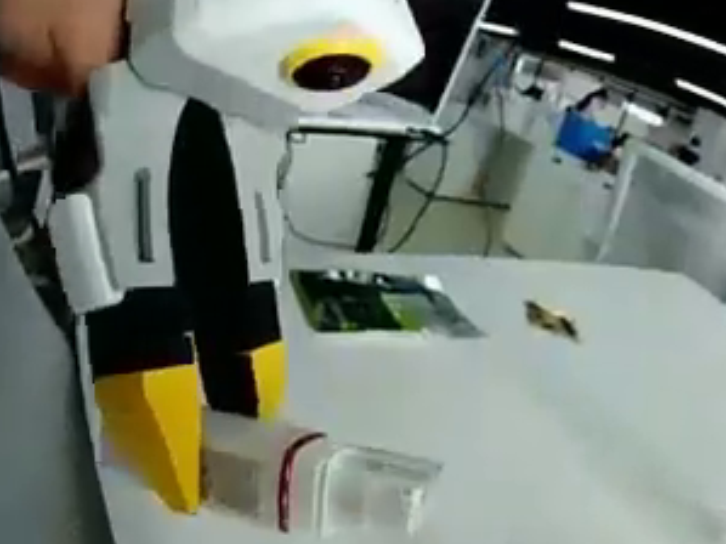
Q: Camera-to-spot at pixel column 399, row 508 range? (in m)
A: 0.12 m
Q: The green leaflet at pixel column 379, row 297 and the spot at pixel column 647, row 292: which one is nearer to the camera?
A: the green leaflet at pixel column 379, row 297
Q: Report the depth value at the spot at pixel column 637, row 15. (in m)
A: 3.96 m
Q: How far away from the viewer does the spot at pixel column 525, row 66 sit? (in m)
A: 5.06 m
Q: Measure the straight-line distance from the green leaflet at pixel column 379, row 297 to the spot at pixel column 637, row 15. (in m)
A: 5.01 m
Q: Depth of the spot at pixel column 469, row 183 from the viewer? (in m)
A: 3.83 m
